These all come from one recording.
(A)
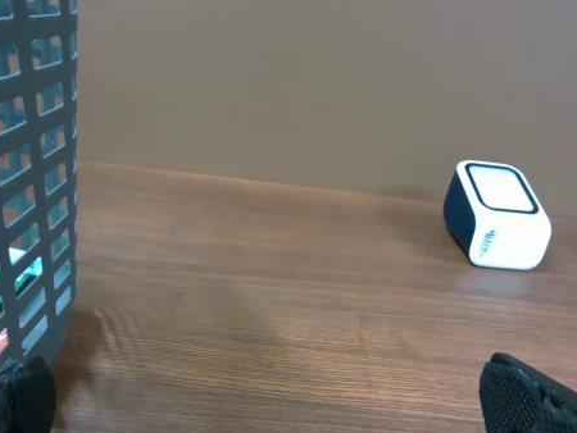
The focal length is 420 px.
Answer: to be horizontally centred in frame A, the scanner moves left.
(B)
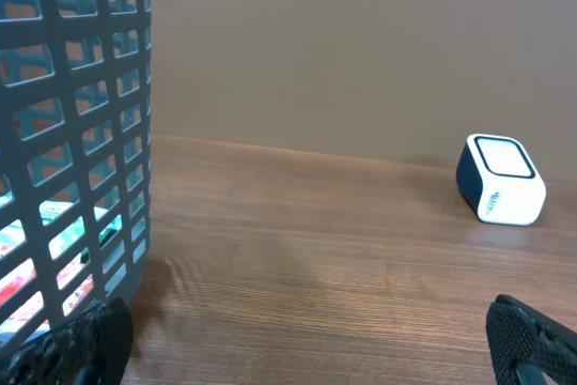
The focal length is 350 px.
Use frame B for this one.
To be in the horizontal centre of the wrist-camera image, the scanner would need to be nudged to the left.
